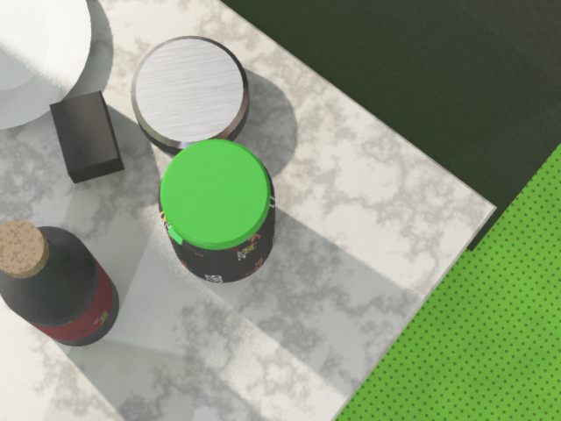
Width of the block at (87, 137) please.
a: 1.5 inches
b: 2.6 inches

a

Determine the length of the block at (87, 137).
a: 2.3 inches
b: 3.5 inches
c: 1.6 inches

a

